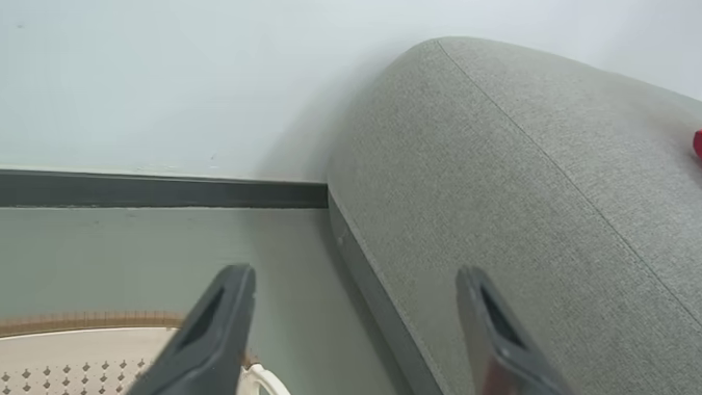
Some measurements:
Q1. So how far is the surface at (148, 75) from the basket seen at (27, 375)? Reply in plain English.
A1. approx 31.8 centimetres

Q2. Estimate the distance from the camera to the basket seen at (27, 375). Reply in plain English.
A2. The basket seen at (27, 375) sits about 33.7 centimetres away.

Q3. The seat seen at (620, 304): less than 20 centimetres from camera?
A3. nope

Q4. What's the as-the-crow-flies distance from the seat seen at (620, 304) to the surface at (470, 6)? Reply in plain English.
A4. The distance is about 42.3 centimetres.

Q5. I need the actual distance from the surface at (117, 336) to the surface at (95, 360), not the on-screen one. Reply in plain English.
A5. About 3.0 centimetres, straight-line.

